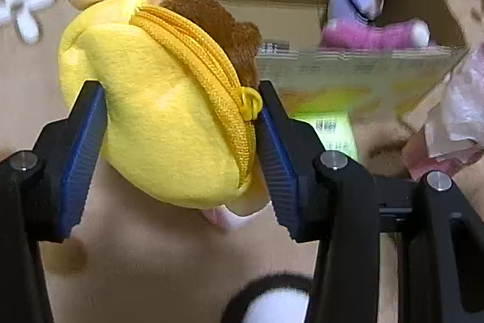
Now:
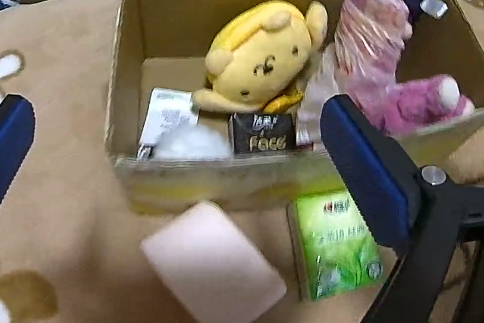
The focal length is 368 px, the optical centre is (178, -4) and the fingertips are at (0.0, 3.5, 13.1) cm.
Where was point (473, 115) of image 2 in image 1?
[439, 53]
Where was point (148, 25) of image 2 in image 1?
out of view
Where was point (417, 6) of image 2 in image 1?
out of view
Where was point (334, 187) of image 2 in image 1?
[324, 108]
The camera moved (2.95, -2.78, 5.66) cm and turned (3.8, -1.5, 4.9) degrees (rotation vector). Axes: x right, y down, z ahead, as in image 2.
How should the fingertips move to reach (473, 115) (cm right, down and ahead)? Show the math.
In image 1: (439, 53)
Lens distortion: too large to triangulate
Depth ≈ 15.0 cm
Right of the camera ≈ 16.7 cm
Down from the camera ≈ 6.8 cm
Offset = (right, down, depth) − fingertips = (16.7, 6.8, 15.0) − (0.0, 3.5, 13.1) = (16.7, 3.3, 1.9) cm
Between the fingers? no
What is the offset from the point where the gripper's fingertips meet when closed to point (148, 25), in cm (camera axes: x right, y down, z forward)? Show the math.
In image 1: out of view, so can't triangulate
Depth ≈ 28.8 cm
Right of the camera = (x − centre x) × depth / focal length = (148 − 178) × 28.8 / 368 = -2.3 cm
Down from the camera = (y − centre y) × depth / focal length = (25 − (-4)) × 28.8 / 368 = 2.3 cm
Offset = (right, down, depth) − fingertips = (-2.3, 2.3, 28.8) − (0.0, 3.5, 13.1) = (-2.3, -1.2, 15.7) cm
Between the fingers? no
